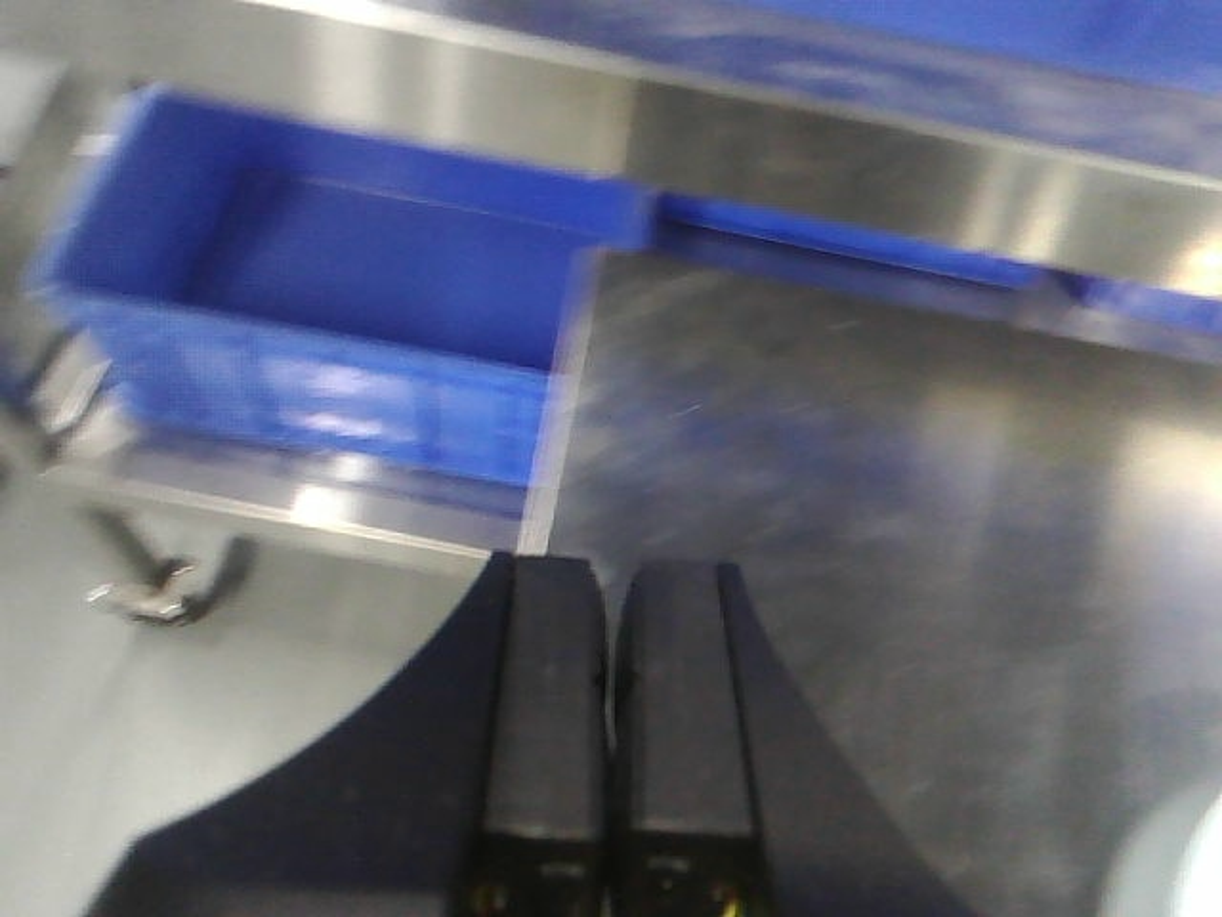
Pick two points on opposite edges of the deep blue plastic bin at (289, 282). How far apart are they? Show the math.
Physical size ≈ 42.7 cm
Edge pixels: (56, 236), (556, 336)
Apparent size = √((556 − 56)² + (336 − 236)²) = 510 px
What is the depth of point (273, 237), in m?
0.955
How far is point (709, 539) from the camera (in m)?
0.377
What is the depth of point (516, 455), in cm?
79.8
